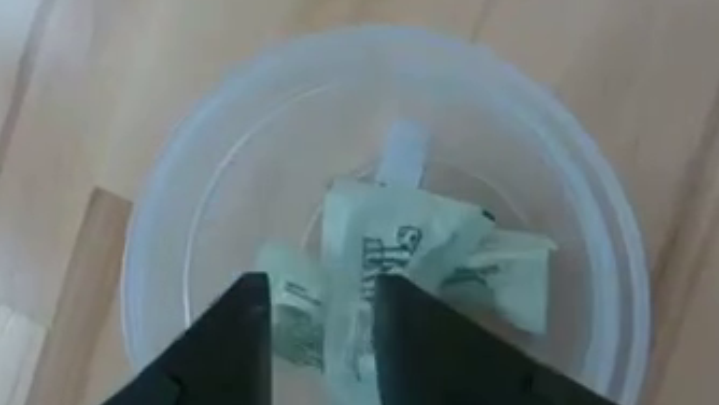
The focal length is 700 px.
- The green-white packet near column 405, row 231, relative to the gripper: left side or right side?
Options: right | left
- right
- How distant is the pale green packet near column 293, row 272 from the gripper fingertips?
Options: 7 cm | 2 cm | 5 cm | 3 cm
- 7 cm
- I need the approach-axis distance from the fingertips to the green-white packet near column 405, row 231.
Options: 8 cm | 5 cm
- 5 cm
